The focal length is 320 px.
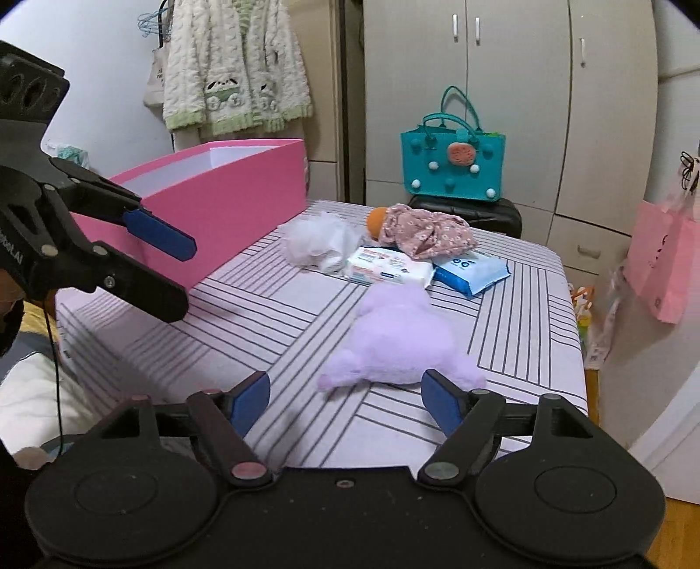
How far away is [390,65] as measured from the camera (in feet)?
2.854

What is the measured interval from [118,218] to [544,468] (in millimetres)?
241

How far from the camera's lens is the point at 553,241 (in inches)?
38.74

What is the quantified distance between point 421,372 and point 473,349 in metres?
0.065

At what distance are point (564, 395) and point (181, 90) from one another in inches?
43.62

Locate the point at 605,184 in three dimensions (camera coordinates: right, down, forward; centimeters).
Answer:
(87.8, -40.3, 77.8)

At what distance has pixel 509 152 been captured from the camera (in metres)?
0.888

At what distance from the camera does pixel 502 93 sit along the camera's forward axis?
785 millimetres

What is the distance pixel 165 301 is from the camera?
132 millimetres

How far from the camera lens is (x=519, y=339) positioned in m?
0.247

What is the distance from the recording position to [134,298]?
0.400ft

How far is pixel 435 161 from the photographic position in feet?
2.802

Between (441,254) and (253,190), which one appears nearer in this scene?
(441,254)

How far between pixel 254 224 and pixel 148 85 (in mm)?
1392

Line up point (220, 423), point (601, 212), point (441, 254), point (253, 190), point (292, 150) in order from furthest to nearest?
point (601, 212) → point (292, 150) → point (253, 190) → point (441, 254) → point (220, 423)

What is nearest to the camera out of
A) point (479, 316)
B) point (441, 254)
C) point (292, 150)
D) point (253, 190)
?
point (479, 316)

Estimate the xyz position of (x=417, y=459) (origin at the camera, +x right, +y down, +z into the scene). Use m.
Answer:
(0.042, 0.088, 0.167)

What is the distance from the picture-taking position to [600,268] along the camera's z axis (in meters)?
0.940

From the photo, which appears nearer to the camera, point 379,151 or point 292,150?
point 292,150

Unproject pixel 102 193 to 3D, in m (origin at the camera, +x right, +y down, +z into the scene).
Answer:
(-0.152, -0.070, 0.155)

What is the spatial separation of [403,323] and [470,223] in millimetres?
773

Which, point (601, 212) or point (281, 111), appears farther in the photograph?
point (281, 111)

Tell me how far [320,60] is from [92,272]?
1322 mm
